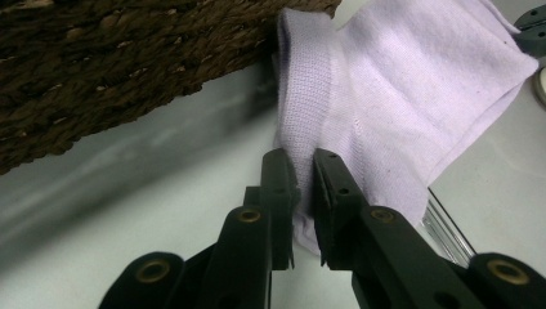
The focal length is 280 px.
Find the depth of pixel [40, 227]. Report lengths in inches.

It's about 3.7 inches away.

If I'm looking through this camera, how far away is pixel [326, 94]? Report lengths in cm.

The camera is 9.4 centimetres from pixel [326, 94].

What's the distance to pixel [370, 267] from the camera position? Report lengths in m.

Roughly 0.064 metres from the viewpoint.

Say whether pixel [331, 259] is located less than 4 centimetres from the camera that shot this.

no

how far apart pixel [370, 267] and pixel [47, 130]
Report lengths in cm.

Roughly 10.0 centimetres in a straight line.

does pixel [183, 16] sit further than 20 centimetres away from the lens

no

